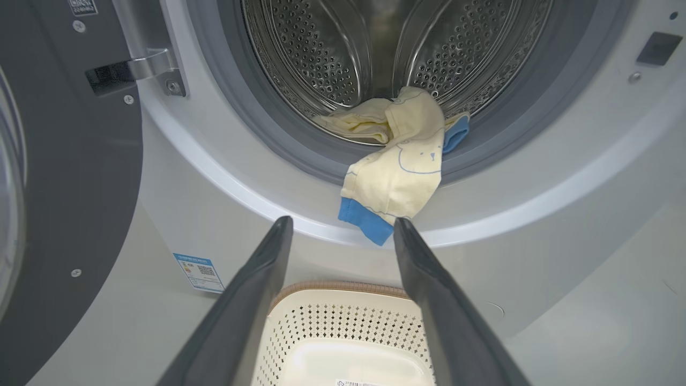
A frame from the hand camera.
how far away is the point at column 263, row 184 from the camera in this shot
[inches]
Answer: 11.9 in.
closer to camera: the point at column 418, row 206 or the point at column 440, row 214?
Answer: The point at column 418, row 206.
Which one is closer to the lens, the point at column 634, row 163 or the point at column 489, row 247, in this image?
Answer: The point at column 634, row 163.
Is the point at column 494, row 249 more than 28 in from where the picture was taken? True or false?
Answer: False.
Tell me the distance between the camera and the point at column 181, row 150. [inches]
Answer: 10.5 in.
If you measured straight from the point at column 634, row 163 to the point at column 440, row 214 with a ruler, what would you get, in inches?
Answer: 6.9 in.
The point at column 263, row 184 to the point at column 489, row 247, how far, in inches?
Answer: 10.7 in.
